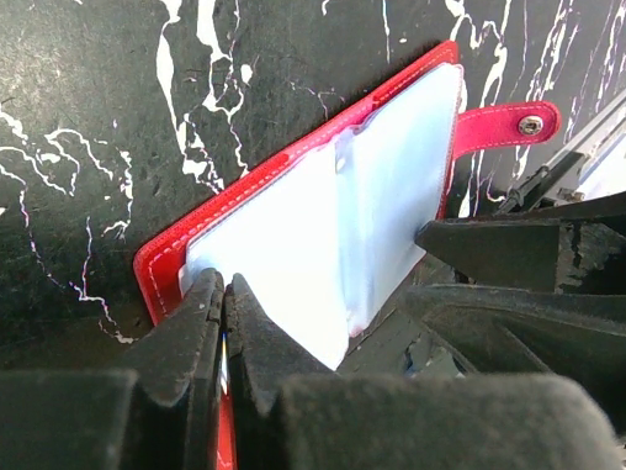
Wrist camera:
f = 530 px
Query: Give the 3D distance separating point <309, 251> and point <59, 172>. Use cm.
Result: Roughly 9.5cm.
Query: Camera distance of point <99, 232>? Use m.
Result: About 0.118m.
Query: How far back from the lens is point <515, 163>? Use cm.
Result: I'd estimate 34.9cm.
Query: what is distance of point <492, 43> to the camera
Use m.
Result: Roughly 0.257m from the viewpoint.
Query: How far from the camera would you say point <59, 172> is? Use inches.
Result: Estimated at 4.1in.
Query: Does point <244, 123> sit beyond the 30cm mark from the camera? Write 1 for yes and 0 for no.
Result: 0
